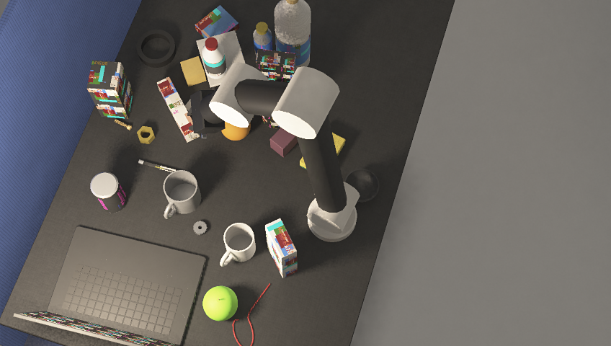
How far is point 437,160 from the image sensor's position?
121.54 inches

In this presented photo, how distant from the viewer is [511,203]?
3033 mm

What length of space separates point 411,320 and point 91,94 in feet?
4.329

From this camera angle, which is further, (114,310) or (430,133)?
(430,133)

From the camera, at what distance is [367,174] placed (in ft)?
7.255

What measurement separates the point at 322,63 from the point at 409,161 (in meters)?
0.852

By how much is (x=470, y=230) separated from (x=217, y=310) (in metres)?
1.235

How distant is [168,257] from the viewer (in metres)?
2.136

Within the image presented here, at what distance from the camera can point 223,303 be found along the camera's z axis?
2.036 m

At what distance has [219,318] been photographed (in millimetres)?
2045

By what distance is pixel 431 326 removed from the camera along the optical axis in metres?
2.885

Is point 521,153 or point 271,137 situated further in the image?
point 521,153

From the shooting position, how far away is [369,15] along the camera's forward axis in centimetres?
238.6

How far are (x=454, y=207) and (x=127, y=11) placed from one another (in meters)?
1.267

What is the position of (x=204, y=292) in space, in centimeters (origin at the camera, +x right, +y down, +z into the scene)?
(-24.0, 28.5, 211.9)

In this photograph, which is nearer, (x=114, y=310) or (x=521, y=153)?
(x=114, y=310)

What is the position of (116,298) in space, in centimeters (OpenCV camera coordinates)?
(-44.8, 29.6, 210.1)
